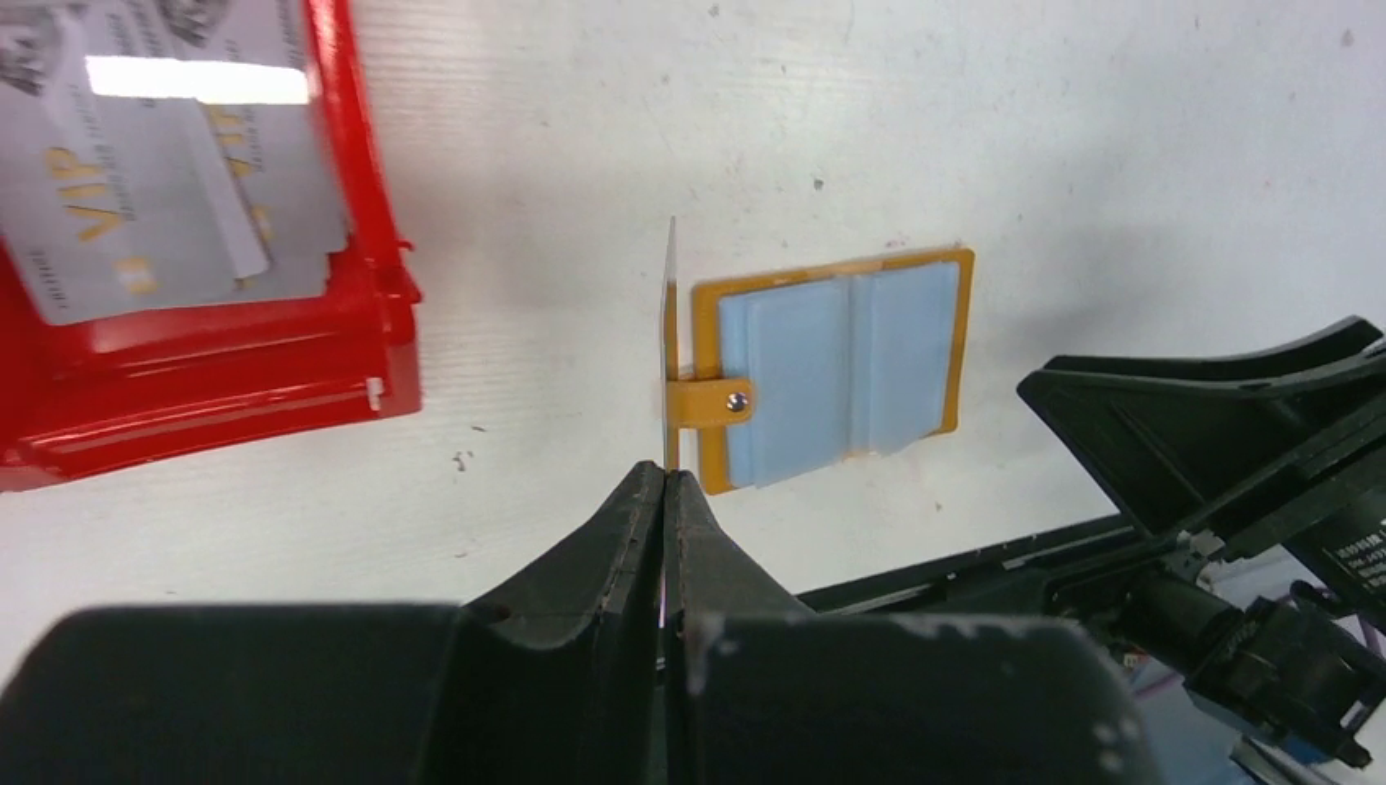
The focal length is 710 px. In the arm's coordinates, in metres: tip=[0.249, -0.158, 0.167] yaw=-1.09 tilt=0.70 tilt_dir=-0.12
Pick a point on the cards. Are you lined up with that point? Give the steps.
Cards: pixel (157, 164)
Going straight down, the gripper lands at: (511, 327)
Error right in the picture ~ -0.107 m
Error up in the picture ~ 0.064 m
Picture right, in the arm's axes = (cos(yaw), sin(yaw)) = (cos(-1.09), sin(-1.09)) = (0.462, -0.887)
Picture up, in the arm's axes = (-sin(yaw), cos(yaw)) = (0.887, 0.462)
Move = error right * picture right + error up * picture up = -0.107 * (0.462, -0.887) + 0.064 * (0.887, 0.462) = (0.007, 0.124) m
Goal = tip + move = (0.249, -0.158) + (0.007, 0.124) = (0.256, -0.034) m
Length of the move = sqrt(0.007**2 + 0.124**2) = 0.124 m
Lined up (within 0.02 m)? 0.124 >= 0.02, so no
